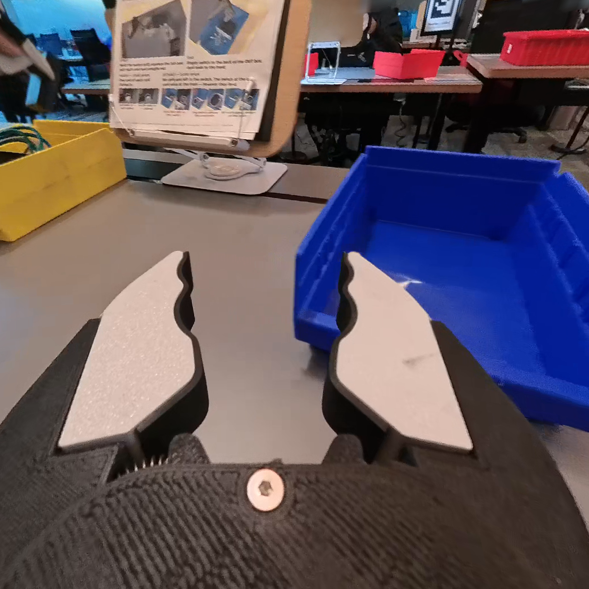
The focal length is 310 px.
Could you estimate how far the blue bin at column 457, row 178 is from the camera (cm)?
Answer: 40.6 cm
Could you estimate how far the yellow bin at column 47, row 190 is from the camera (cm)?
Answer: 43.6 cm
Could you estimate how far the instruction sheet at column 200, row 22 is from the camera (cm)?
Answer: 42.2 cm
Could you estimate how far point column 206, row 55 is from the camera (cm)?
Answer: 43.0 cm
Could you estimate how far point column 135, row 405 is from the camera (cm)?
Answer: 6.5 cm
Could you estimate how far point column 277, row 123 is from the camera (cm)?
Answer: 42.9 cm
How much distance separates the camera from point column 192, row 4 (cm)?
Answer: 41.9 cm
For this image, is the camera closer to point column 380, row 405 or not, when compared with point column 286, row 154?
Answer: yes
